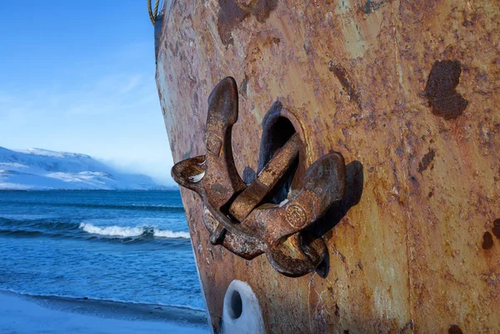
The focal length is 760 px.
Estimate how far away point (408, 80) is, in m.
3.621
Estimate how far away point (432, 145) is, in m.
3.531
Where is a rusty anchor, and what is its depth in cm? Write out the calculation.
Location: (248, 202)
Endpoints: (207, 117), (322, 260)
Apparent span = √((322 - 207)² + (260 - 117)²) = 184 px
Actual span ≈ 100.0 cm
Distance = focal length · actual span / apparent span = 760 · 100.0 / 184 = 413.0 cm
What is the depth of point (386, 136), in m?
3.747
